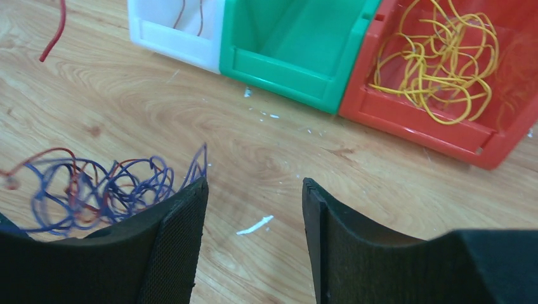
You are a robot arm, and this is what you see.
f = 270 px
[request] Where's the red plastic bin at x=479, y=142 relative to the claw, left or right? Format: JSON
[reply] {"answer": "right"}
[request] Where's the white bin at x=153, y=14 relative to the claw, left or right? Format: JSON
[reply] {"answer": "left"}
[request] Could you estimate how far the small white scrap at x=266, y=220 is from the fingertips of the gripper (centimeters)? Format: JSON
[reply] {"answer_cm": 9.2}
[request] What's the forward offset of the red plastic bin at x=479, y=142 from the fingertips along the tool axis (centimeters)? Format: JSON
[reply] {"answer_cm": 4.8}
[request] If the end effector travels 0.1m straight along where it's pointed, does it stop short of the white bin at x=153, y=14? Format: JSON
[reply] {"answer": true}
